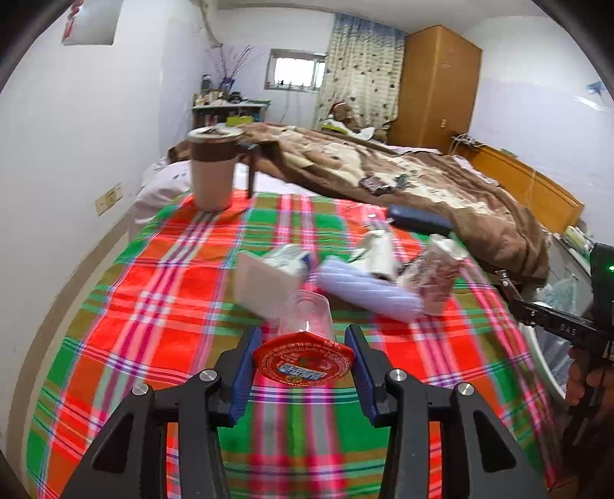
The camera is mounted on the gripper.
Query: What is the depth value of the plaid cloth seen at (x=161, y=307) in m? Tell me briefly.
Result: Roughly 0.202 m from the viewpoint.
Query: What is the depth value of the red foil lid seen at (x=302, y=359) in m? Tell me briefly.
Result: Roughly 0.093 m from the viewpoint.
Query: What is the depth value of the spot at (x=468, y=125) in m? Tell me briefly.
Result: Roughly 1.570 m from the viewpoint.
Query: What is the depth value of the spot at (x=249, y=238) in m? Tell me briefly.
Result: Roughly 0.315 m from the viewpoint.
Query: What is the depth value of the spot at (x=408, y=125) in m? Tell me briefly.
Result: Roughly 1.889 m from the viewpoint.
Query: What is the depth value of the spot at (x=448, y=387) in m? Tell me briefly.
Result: Roughly 0.171 m from the viewpoint.
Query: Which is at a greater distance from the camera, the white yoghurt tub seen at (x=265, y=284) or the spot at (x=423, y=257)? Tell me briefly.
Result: It would be the spot at (x=423, y=257).
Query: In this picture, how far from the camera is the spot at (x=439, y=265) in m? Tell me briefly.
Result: Around 0.219 m.
